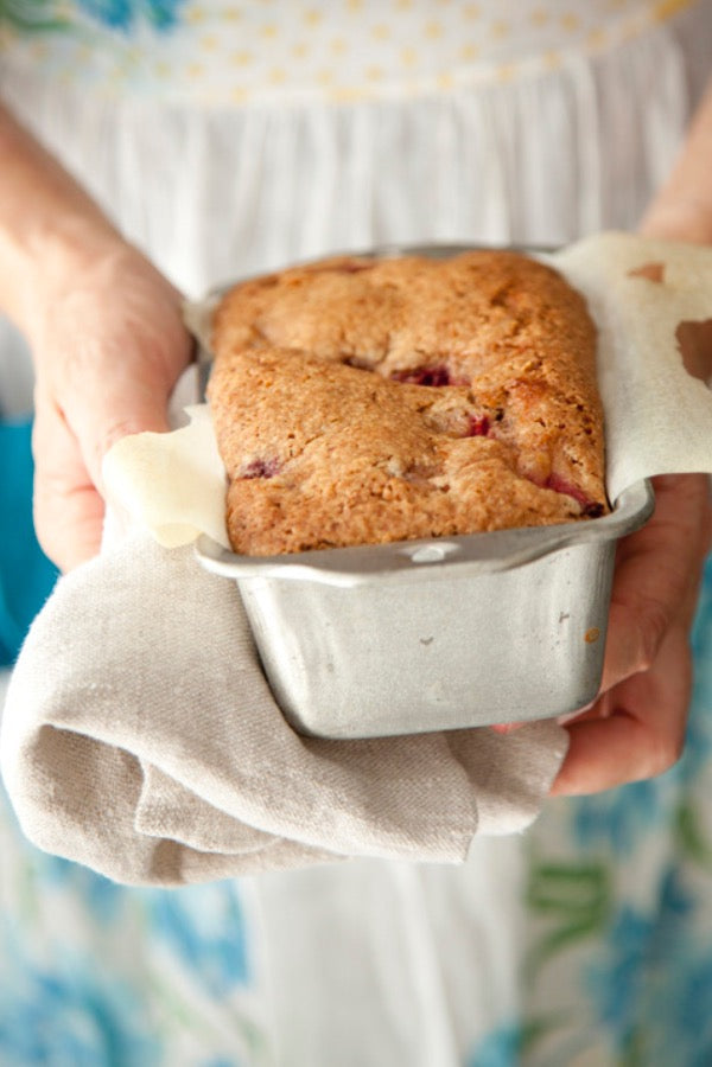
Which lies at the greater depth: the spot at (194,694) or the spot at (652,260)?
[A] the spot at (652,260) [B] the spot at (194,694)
[A]
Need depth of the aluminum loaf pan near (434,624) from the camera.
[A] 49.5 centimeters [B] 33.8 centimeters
[A]
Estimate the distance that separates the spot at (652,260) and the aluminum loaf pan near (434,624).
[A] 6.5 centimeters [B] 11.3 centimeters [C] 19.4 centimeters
[C]
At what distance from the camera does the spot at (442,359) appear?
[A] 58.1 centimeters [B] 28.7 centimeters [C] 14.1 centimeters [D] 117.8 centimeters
[A]
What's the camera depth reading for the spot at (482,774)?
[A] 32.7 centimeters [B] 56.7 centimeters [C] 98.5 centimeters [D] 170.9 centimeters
[B]
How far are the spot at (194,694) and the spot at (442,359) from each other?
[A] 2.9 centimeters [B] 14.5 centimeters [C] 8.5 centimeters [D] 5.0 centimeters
[B]
